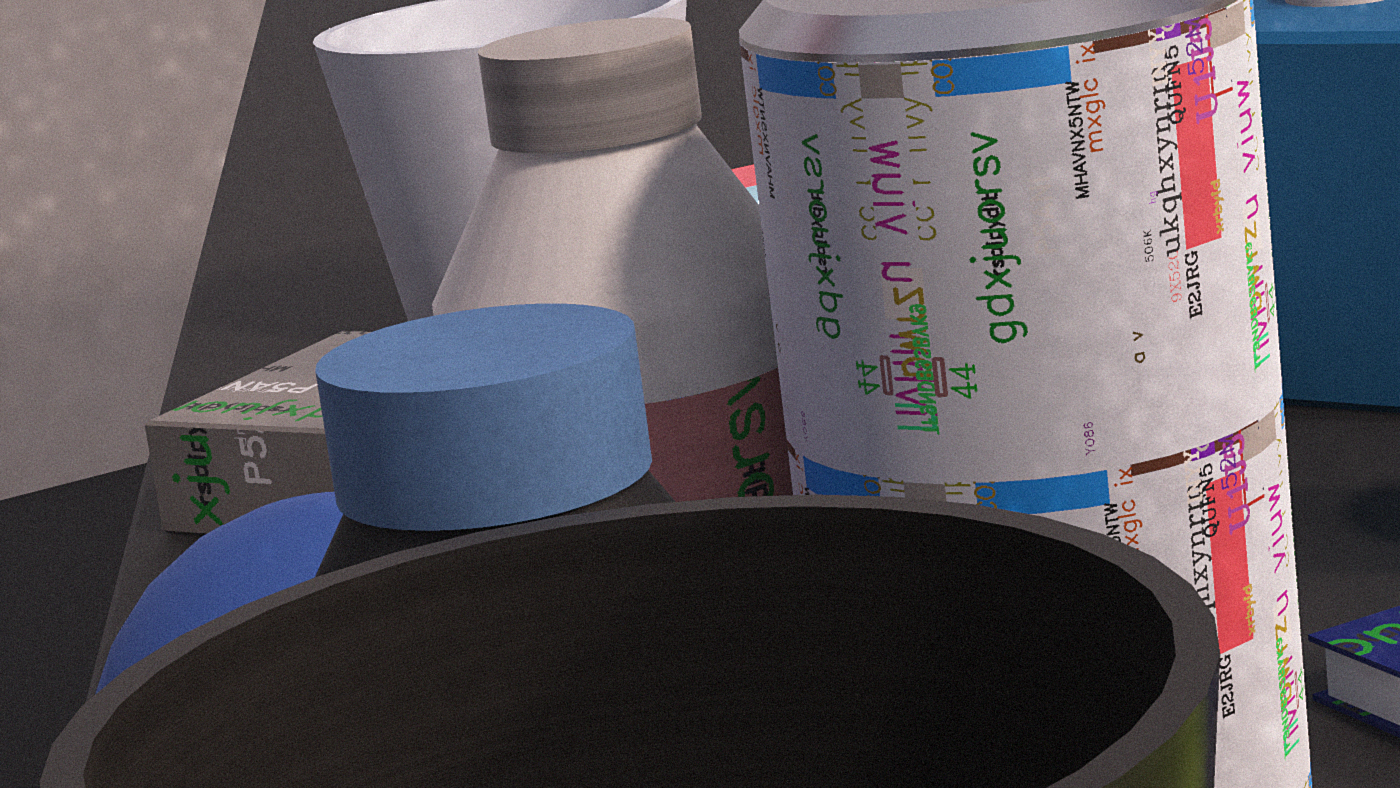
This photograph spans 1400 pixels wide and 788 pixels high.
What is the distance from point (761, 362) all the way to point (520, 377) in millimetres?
157

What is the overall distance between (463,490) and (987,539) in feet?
0.18

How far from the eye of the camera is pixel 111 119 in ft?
9.75

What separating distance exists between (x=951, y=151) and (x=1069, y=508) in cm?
4.7

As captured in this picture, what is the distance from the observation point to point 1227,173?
39.5 cm

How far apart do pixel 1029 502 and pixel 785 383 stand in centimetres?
4.0

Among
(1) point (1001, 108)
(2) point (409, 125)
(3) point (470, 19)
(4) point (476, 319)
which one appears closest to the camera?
(4) point (476, 319)

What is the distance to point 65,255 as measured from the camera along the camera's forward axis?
117.09 inches

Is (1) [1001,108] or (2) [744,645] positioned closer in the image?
(2) [744,645]

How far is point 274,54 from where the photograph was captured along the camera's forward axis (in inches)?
49.36

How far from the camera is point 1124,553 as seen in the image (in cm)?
23.9

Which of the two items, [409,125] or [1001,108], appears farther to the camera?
[409,125]

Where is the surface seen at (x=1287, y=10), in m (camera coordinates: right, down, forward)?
(0.116, -0.076, 0.630)

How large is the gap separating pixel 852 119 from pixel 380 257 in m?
0.49

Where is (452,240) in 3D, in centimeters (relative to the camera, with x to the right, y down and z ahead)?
(-5.7, -3.5, 73.2)

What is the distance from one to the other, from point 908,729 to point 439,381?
5.6 centimetres

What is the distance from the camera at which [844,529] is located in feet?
0.85

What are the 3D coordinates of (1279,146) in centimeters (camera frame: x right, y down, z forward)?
(11.2, -4.8, 61.3)

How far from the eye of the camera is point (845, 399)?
0.40 m

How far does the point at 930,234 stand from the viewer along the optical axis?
15.23 inches

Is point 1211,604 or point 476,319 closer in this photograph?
point 476,319

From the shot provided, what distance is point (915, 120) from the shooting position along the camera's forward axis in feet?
1.26

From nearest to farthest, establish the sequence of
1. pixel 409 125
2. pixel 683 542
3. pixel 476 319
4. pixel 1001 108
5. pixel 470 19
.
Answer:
pixel 683 542 → pixel 476 319 → pixel 1001 108 → pixel 409 125 → pixel 470 19
